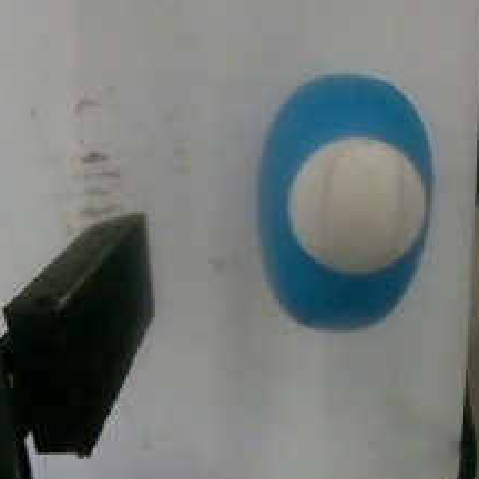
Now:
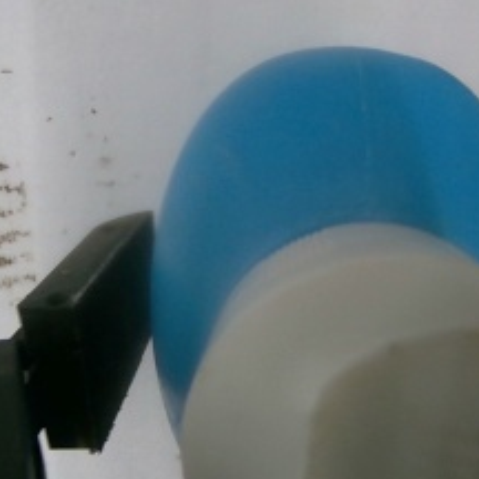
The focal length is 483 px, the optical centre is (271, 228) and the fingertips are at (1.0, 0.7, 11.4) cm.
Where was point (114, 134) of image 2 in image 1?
[185, 134]
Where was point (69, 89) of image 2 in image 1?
[154, 102]
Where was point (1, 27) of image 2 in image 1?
[107, 59]
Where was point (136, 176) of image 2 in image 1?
[201, 164]
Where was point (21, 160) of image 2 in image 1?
[117, 153]
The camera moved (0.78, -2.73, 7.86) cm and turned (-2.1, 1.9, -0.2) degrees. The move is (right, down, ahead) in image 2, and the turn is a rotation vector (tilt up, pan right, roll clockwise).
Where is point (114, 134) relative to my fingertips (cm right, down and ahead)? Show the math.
Match in image 1: (185, 134)
Lens distortion: small
With the camera's turn undone = (185, 134) rotated by (2.1, -1.9, 0.2) degrees = (168, 114)
Disparity in x = 168 - 114 = 54 px
Pixels from centre = 168 - 271 = -103 px
Depth = (focal length * move right - pixels from centre * move ahead) / disparity = (483 * 0.78 - (-103) * 7.86) / 54 = (376.74 - (-809.58)) / 54 = 1186.32 / 54 = 22.0 cm
Right of the camera = (x - centre x) * depth / focal length = (114 - 271) * 22.0 / 483 = -7.2 cm
Down from the camera = (y - centre y) * depth / focal length = (134 - 228) * 22.0 / 483 = -4.3 cm
From the fingertips = (right, down, depth) - fingertips = (-7.2, -4.3, 22.0) - (1.0, 0.7, 11.4) = (-8.2, -5.0, 10.6) cm
Between the fingers? no
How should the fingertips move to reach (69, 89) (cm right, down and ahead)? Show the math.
Match in image 1: (154, 102)
Lens distortion: small
With the camera's turn undone = (154, 102) rotated by (2.1, -1.9, 0.2) degrees = (136, 81)
Disparity in x = 136 - 69 = 67 px
Pixels from centre = 136 - 271 = -135 px
Depth = (focal length * move right - pixels from centre * move ahead) / disparity = (483 * 0.78 - (-135) * 7.86) / 67 = (376.74 - (-1061.1)) / 67 = 1437.84 / 67 = 21.5 cm
Right of the camera = (x - centre x) * depth / focal length = (69 - 271) * 21.5 / 483 = -9.0 cm
Down from the camera = (y - centre y) * depth / focal length = (89 - 228) * 21.5 / 483 = -6.2 cm
From the fingertips = (right, down, depth) - fingertips = (-9.0, -6.2, 21.5) - (1.0, 0.7, 11.4) = (-10.0, -6.9, 10.1) cm
Between the fingers? no
